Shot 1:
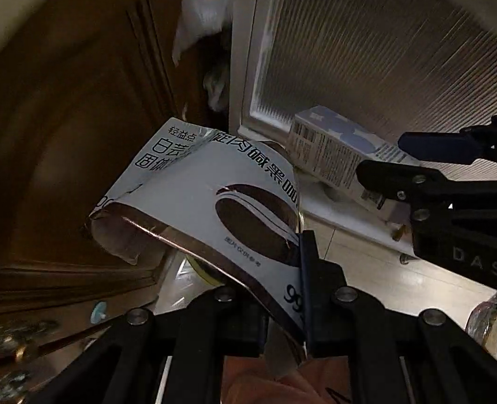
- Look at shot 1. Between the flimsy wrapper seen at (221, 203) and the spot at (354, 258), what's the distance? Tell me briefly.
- approx 86.5 cm
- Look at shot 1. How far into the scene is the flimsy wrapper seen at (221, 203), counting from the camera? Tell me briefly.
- 10.7 cm from the camera.
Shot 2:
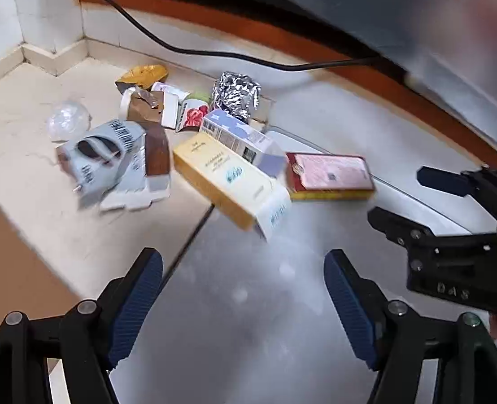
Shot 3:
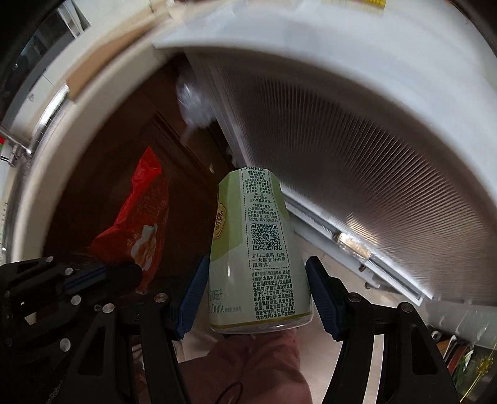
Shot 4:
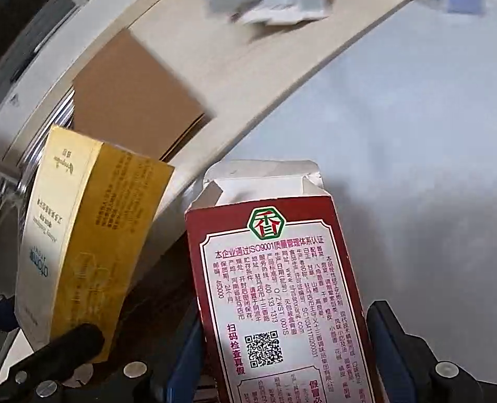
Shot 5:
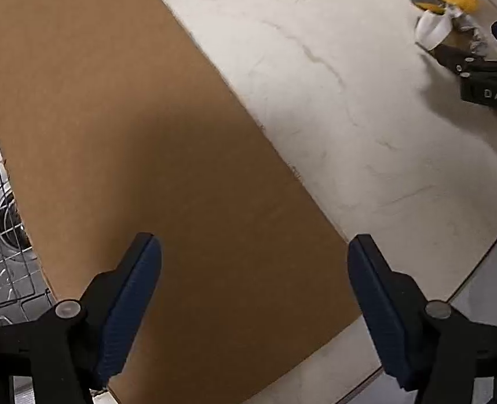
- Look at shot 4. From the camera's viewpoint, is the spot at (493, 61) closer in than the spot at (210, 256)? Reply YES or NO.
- NO
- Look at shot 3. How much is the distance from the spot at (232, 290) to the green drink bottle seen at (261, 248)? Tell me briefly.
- Close to 2.7 cm.
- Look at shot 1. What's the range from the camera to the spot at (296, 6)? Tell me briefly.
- Estimated at 19.5 cm.
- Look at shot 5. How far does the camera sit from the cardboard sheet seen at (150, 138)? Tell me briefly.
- Roughly 24.9 cm from the viewpoint.
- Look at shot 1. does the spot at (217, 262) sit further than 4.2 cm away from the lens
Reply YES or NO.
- YES
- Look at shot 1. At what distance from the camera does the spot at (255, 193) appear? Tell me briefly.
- It's 11.9 cm away.
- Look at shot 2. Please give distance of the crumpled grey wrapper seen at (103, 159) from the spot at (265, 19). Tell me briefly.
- Roughly 26.7 cm in a straight line.
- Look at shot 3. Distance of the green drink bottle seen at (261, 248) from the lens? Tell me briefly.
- Around 9.8 cm.
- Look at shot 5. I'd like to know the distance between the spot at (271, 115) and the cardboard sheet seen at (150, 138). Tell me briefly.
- About 9.4 cm, straight-line.
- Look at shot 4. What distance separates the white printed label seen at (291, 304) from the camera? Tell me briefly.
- It's roughly 9.6 cm from the lens.
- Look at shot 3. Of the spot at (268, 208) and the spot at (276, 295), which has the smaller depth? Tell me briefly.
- The spot at (276, 295), I think.
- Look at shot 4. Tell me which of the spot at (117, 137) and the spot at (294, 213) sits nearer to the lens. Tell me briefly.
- Closer: the spot at (294, 213)
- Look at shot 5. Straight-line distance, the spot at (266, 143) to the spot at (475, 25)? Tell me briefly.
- My estimate is 29.3 cm.
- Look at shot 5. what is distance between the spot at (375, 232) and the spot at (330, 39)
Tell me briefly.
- It comes to 18.1 cm.
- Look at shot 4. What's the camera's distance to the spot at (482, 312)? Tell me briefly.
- Estimated at 12.0 cm.
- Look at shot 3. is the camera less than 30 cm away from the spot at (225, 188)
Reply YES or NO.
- YES
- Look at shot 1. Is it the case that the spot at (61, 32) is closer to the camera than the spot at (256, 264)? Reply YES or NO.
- NO
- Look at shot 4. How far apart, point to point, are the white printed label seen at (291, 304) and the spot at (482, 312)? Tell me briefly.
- About 10.7 cm.
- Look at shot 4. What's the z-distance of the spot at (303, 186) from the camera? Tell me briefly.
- It's about 12.7 cm away.
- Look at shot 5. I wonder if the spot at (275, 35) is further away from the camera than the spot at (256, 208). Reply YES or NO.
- YES
